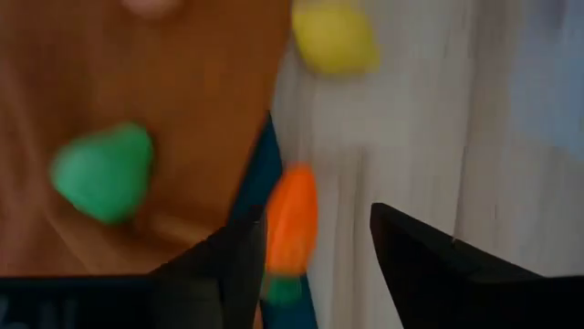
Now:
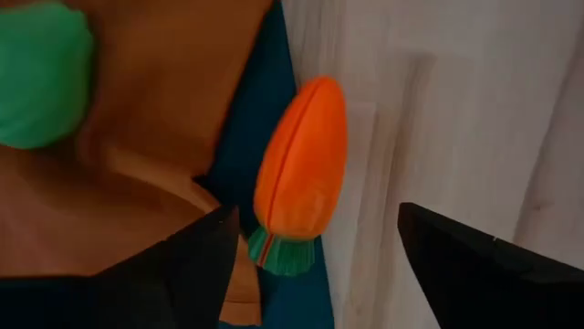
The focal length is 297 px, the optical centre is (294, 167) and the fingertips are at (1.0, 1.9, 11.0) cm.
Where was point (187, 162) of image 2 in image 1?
[210, 224]
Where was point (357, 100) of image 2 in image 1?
[325, 174]
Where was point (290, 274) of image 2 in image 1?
[284, 302]
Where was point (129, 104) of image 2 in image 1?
[174, 188]
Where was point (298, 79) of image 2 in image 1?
[284, 161]
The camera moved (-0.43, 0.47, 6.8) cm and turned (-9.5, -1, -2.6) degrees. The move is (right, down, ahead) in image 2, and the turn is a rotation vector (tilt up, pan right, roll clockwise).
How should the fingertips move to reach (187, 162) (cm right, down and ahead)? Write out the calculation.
Match in image 1: (210, 224)
Lens distortion: small
Without the rotation = (210, 224) rotated by (9.5, 1, 2.6) degrees = (216, 170)
Disparity in x = 216 - 187 = 29 px
Pixels from centre = 216 - 294 = -78 px
Depth = (focal length * move right - pixels from centre * move ahead) / disparity = (297 * (-0.43) - (-78) * 6.8) / 29 = (-127.71 - (-530.4)) / 29 = 402.69 / 29 = 13.9 cm
Right of the camera = (x - centre x) * depth / focal length = (187 - 294) * 13.9 / 297 = -5.0 cm
Down from the camera = (y - centre y) * depth / focal length = (162 - 167) * 13.9 / 297 = -0.2 cm
Offset = (right, down, depth) - fingertips = (-5.0, -0.2, 13.9) - (1.0, 1.9, 11.0) = (-6.0, -2.1, 2.9) cm
Between the fingers? no
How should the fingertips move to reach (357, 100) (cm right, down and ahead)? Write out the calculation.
Match in image 1: (325, 174)
Lens distortion: small
Without the rotation = (325, 174) rotated by (9.5, 1, 2.6) degrees = (331, 126)
Disparity in x = 331 - 357 = -26 px
Pixels from centre = 331 - 294 = 37 px
Depth = (focal length * move right - pixels from centre * move ahead) / disparity = (297 * (-0.43) - 37 * 6.8) / (-26) = (-127.71 - 251.6) / (-26) = -379.31 / (-26) = 14.6 cm
Right of the camera = (x - centre x) * depth / focal length = (357 - 294) * 14.6 / 297 = 3.1 cm
Down from the camera = (y - centre y) * depth / focal length = (100 - 167) * 14.6 / 297 = -3.3 cm
Offset = (right, down, depth) - fingertips = (3.1, -3.3, 14.6) - (1.0, 1.9, 11.0) = (2.1, -5.2, 3.6) cm
Between the fingers? no
